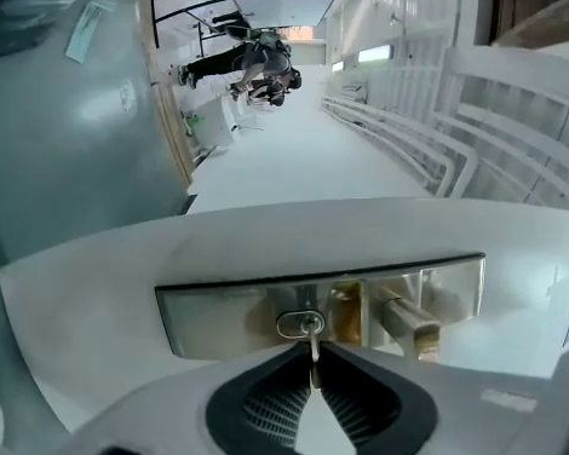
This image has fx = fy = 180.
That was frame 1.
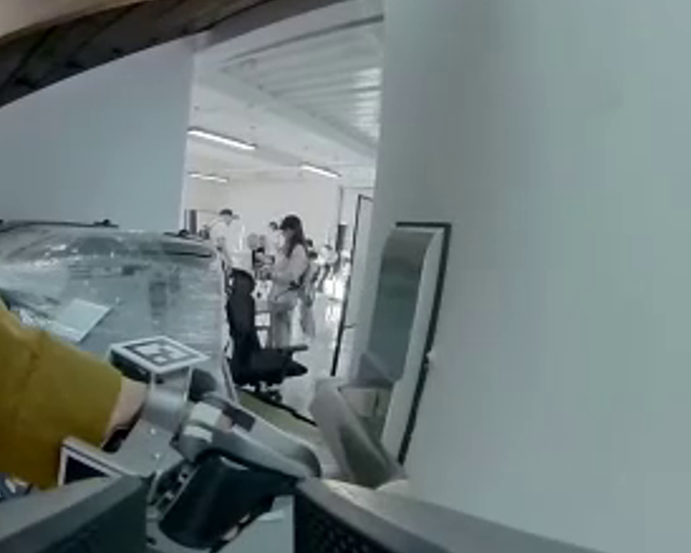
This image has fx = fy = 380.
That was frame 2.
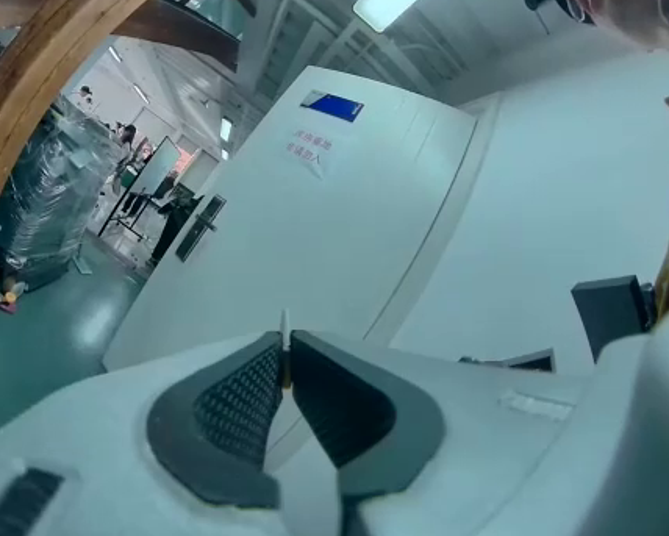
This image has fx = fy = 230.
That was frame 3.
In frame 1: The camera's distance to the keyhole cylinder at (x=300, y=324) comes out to 11.6cm.
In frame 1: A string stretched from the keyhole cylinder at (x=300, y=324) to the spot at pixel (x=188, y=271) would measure 8.7cm.
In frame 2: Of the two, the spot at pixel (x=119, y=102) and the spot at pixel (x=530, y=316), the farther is the spot at pixel (x=119, y=102).
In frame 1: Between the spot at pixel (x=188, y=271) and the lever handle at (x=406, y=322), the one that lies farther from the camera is the spot at pixel (x=188, y=271).
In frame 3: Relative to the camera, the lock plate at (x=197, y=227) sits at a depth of 90.2cm.
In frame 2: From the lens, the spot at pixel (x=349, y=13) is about 184.8cm away.
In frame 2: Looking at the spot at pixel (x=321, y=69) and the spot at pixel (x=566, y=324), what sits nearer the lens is the spot at pixel (x=566, y=324).
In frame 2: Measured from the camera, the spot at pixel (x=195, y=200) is 412.7cm away.
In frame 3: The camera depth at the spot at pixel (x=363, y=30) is 88.0cm.
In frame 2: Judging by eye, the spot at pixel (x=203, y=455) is 23.3cm from the camera.
